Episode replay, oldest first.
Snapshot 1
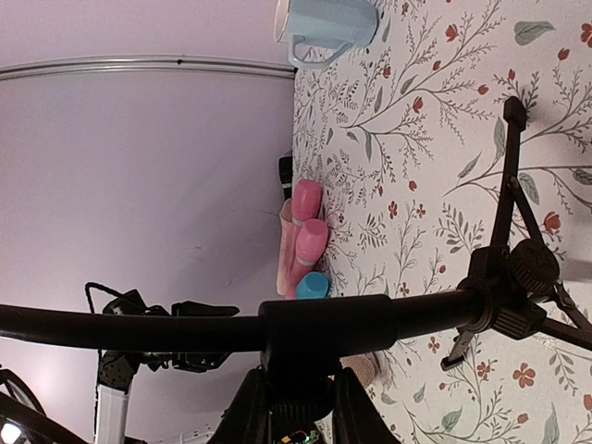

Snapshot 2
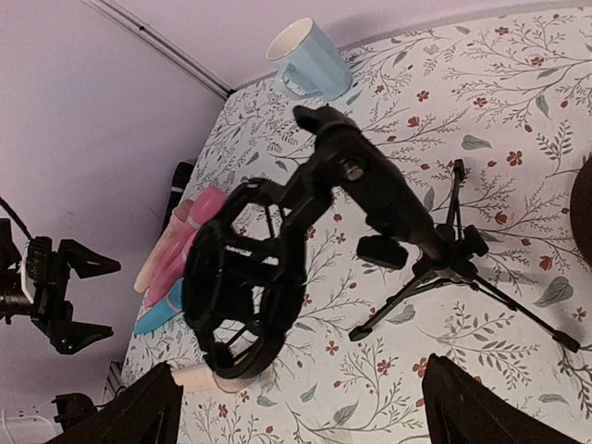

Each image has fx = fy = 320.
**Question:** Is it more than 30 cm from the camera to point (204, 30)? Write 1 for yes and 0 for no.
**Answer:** 1

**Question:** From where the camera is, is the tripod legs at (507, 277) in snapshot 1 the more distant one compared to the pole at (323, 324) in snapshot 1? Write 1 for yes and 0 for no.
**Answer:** 1

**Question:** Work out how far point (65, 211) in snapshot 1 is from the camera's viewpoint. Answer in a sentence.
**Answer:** Point (65, 211) in snapshot 1 appears at a camera distance of 60.6 cm.

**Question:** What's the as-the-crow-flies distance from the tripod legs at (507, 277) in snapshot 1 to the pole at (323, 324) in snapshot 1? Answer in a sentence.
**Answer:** The vector from the tripod legs at (507, 277) in snapshot 1 to the pole at (323, 324) in snapshot 1 has a length of 8.1 cm.

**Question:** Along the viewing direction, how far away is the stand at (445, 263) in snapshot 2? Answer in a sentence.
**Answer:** The stand at (445, 263) in snapshot 2 sits 17.3 cm from the camera.

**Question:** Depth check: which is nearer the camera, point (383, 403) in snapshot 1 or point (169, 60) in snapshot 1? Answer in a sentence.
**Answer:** Comparing point (383, 403) in snapshot 1 with point (169, 60) in snapshot 1, the nearer to the camera is point (383, 403) in snapshot 1.

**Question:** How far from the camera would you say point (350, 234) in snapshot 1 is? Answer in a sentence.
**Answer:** The z-distance from the camera to point (350, 234) in snapshot 1 is 39.9 cm.

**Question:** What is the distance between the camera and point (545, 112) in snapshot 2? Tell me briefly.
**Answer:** Point (545, 112) in snapshot 2 sits 22.5 cm from the camera.

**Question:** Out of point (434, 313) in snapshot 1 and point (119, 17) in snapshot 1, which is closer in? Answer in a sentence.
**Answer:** Of point (434, 313) in snapshot 1 and point (119, 17) in snapshot 1, the lower depth value goes to point (434, 313) in snapshot 1.

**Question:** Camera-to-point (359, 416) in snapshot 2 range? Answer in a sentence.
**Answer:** The estimated depth of point (359, 416) in snapshot 2 from the camera is 23.8 cm.

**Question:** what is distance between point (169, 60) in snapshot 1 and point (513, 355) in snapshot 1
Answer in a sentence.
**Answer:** The real-world distance between point (169, 60) in snapshot 1 and point (513, 355) in snapshot 1 is approximately 80.5 cm.

